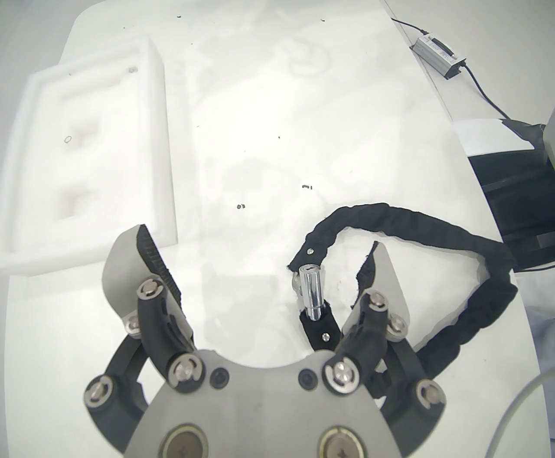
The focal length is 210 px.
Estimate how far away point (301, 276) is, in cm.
18.3
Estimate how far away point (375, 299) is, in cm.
8.4
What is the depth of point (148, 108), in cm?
24.3
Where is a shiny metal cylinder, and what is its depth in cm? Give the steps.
Location: (309, 272)
Edge pixels: (308, 264), (313, 320)
Apparent size = sqrt((313 - 308)^2 + (320 - 264)^2) = 56 px
Actual size ≈ 5.0 cm
Depth = focal length * actual size / apparent size = 210 * 5.0 / 56 = 18.8 cm
